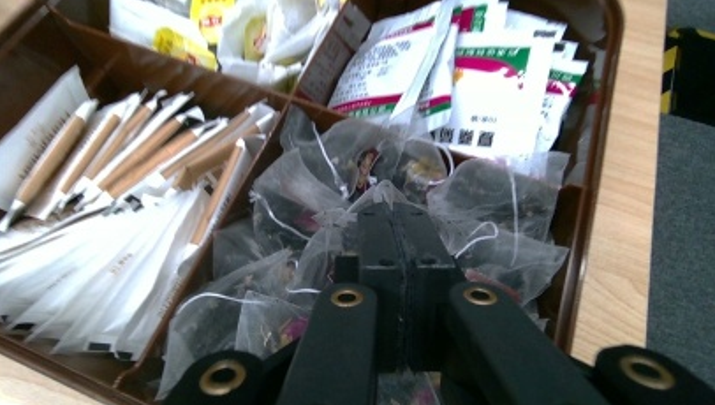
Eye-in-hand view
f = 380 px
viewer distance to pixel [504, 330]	6.1 centimeters.
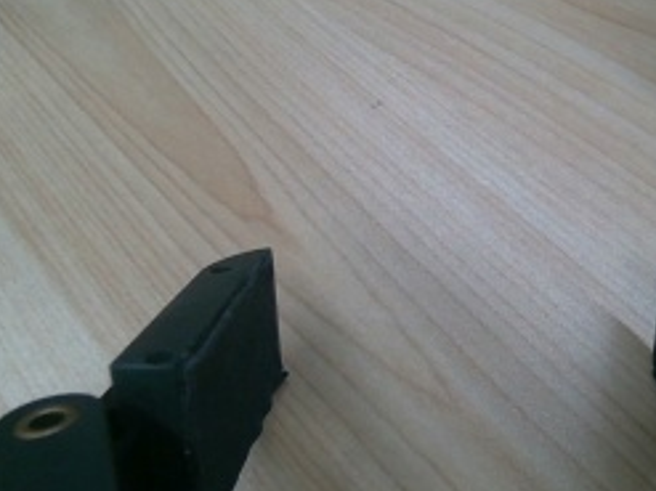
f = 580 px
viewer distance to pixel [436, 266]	11.2 centimeters.
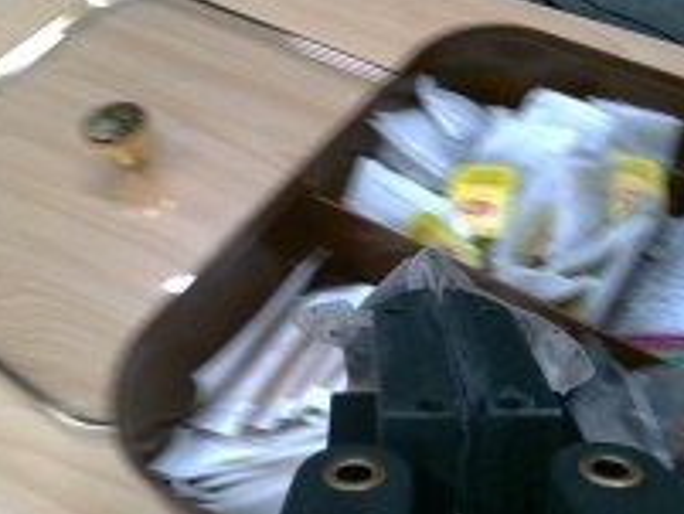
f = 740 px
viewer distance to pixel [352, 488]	6.8 centimeters.
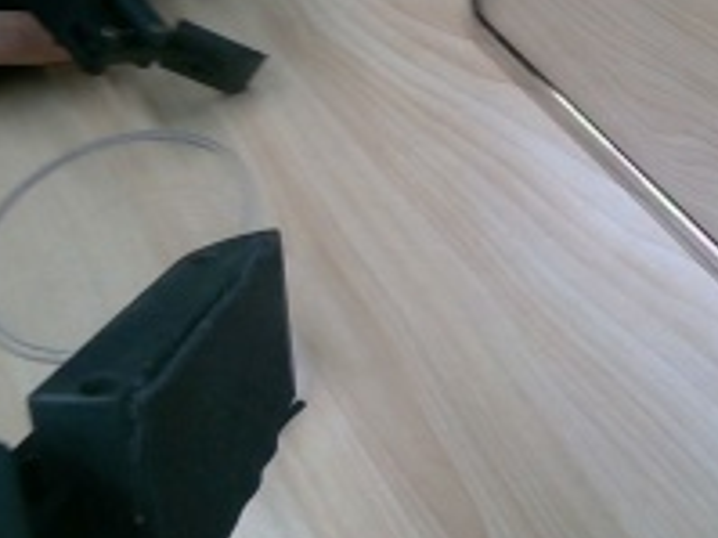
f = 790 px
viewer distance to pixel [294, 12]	39.2 centimeters.
